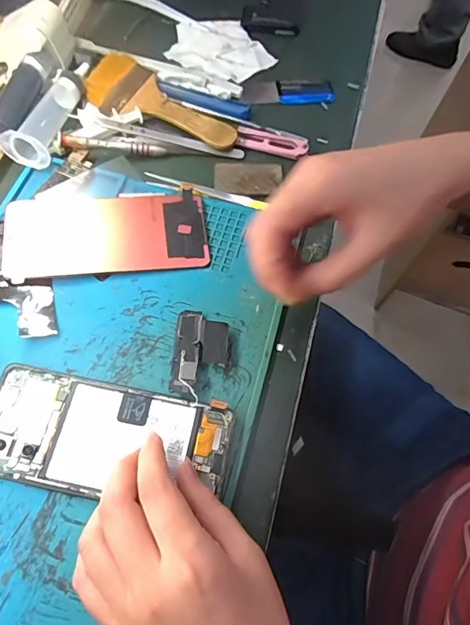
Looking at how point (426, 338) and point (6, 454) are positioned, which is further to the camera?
point (426, 338)

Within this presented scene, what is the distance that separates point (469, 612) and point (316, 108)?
0.442 meters

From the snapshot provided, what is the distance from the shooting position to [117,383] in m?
0.287

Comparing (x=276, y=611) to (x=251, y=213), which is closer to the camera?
(x=276, y=611)

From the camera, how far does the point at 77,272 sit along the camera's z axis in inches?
12.73

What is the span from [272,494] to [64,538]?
132 mm

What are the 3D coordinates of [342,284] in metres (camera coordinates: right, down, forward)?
(0.063, -0.014, 0.270)

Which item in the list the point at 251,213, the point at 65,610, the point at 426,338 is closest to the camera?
the point at 65,610

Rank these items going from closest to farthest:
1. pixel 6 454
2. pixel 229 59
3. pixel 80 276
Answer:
pixel 6 454 < pixel 80 276 < pixel 229 59

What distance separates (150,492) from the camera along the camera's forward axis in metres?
0.204

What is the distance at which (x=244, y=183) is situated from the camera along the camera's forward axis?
1.271 ft

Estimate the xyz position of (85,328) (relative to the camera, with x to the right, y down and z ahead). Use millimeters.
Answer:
(-113, 14, 307)

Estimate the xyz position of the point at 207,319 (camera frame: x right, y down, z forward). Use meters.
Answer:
(-0.023, 0.008, 0.319)

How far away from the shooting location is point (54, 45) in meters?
0.406

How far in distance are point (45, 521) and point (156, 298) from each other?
6.73 inches

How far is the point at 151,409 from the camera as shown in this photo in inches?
10.80

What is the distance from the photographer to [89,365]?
292 millimetres

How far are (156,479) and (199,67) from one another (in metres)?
0.406

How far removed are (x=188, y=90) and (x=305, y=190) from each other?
0.835 feet

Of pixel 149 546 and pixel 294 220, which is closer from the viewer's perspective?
pixel 149 546

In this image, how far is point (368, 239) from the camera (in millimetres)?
262

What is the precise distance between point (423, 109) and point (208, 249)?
173.2 cm

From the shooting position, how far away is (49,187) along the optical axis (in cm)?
35.9
